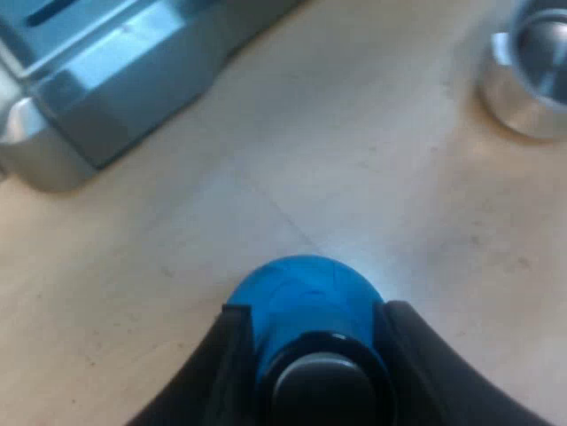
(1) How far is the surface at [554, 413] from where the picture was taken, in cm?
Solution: 23 cm.
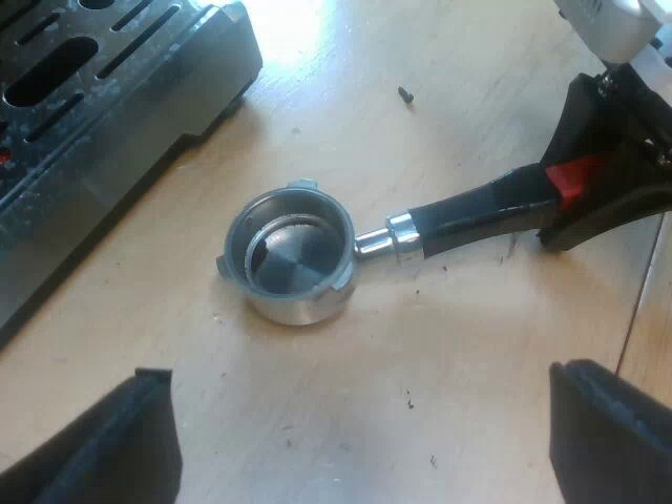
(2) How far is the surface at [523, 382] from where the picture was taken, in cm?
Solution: 30 cm.
